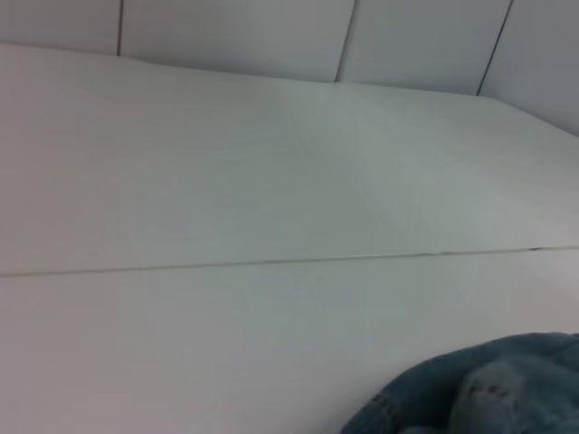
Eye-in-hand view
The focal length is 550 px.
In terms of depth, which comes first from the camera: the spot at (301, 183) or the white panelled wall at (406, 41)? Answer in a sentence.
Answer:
Between the spot at (301, 183) and the white panelled wall at (406, 41), the one that comes first in depth is the spot at (301, 183).
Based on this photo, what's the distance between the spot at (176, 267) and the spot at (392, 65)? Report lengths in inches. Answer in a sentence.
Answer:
The segment joining the spot at (176, 267) and the spot at (392, 65) has a length of 32.3 in.
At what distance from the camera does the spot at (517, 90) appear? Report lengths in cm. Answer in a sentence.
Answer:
The spot at (517, 90) sits 116.7 cm from the camera.
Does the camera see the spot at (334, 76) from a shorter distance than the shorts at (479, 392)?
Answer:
no
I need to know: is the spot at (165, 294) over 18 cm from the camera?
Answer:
yes
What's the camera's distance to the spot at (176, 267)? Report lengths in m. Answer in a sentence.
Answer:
Seen from the camera, the spot at (176, 267) lies at a depth of 0.398 m.
